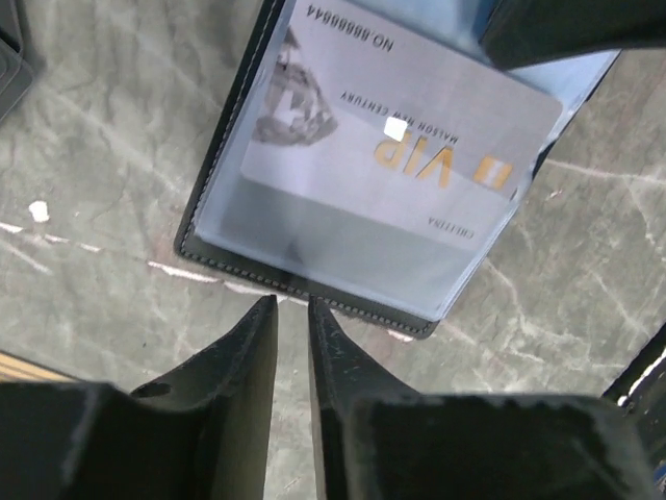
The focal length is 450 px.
the black card at pixel (9, 39) fingertip range (cm): 11.0
forward reach from the gripper tips to the card holder at pixel (372, 240) (cm): 1.7
the card holder at pixel (372, 240) horizontal side vs hand: right
